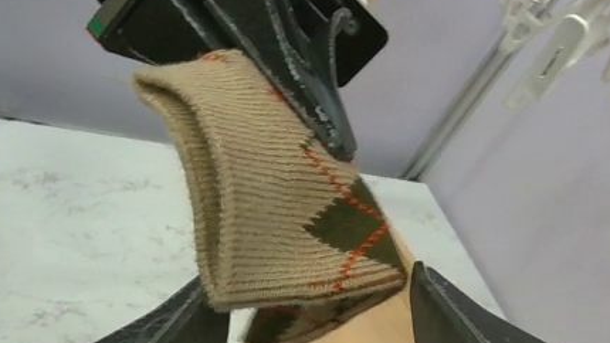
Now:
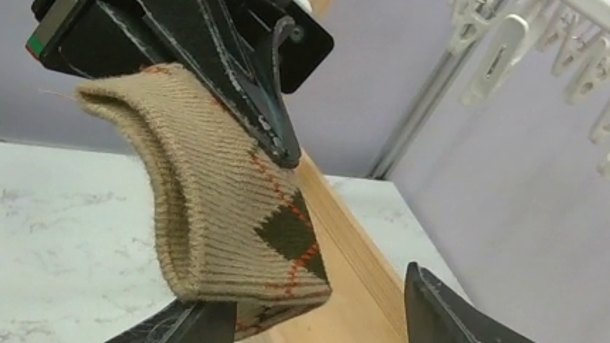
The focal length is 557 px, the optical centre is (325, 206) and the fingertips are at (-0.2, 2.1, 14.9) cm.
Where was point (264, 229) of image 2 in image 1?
[315, 224]
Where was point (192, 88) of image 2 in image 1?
[248, 78]
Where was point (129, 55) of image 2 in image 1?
[188, 41]
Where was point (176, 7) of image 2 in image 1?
out of view
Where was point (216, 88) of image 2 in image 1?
[274, 77]
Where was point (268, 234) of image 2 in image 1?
[320, 229]
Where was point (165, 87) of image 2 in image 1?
[220, 77]
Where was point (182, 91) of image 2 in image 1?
[238, 81]
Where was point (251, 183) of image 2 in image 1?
[302, 179]
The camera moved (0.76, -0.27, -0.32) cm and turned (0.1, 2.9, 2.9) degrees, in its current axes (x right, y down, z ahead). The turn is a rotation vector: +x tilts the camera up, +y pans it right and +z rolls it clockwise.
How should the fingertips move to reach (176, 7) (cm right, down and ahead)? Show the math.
Same point in image 1: out of view, so can't triangulate
Depth by eye ≈ 15.9 cm
Right of the camera = (x - centre x) · depth / focal length = (176 - 325) · 15.9 / 557 = -4.3 cm
Down from the camera = (y - centre y) · depth / focal length = (7 - 206) · 15.9 / 557 = -5.7 cm
Offset = (right, down, depth) - fingertips = (-4.3, -5.7, 15.9) - (-0.2, 2.1, 14.9) = (-4.1, -7.8, 1.0) cm
If I closed now, would that point be between the fingertips? no
